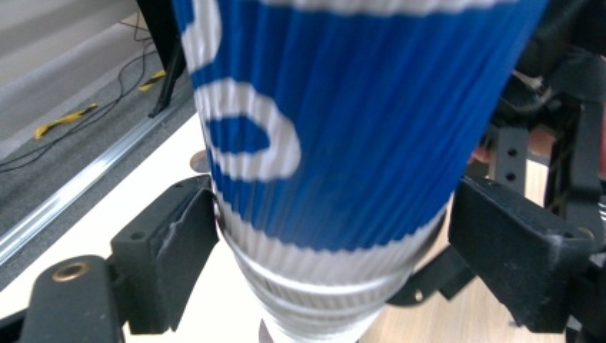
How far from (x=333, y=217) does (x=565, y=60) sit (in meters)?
0.132

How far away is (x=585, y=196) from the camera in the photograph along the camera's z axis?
0.381 feet

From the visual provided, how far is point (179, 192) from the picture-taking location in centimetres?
8.3

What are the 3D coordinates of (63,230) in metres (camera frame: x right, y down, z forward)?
(-0.864, 0.218, 1.110)

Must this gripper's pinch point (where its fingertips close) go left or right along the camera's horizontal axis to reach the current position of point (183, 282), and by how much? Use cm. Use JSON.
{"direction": "left", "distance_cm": 4.0}

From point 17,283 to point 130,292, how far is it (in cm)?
44.2

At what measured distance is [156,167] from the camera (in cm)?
48.1

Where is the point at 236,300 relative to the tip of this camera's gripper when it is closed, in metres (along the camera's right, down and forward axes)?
(-0.088, 0.147, 0.251)

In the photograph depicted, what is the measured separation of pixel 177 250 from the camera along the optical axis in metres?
0.073

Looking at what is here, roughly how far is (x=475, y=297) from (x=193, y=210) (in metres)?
0.403

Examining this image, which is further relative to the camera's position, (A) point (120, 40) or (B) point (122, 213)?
(A) point (120, 40)

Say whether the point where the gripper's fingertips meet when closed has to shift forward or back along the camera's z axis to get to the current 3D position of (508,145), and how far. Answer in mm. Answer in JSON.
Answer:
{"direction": "forward", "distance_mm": 23}

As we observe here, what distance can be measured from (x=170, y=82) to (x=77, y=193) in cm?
68.6

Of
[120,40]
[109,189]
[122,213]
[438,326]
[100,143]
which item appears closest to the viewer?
[438,326]

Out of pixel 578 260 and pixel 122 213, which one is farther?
pixel 122 213

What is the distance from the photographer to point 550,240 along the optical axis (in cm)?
6.1

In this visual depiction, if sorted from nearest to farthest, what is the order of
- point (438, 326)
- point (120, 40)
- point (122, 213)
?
point (438, 326)
point (122, 213)
point (120, 40)

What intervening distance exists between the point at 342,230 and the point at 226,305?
0.344 m

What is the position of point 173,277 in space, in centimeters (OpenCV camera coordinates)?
(-3.0, 2.5, 7.2)

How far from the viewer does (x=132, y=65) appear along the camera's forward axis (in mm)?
1803

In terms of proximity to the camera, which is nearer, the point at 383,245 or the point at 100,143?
the point at 383,245

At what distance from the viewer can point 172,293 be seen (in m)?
0.072

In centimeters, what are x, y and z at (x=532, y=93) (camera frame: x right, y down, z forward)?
(10.0, -3.3, 13.3)

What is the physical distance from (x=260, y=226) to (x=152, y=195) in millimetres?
437

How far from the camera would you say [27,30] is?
127.2 cm

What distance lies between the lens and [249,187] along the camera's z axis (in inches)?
2.46

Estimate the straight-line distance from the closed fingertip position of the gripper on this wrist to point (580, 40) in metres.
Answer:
0.113
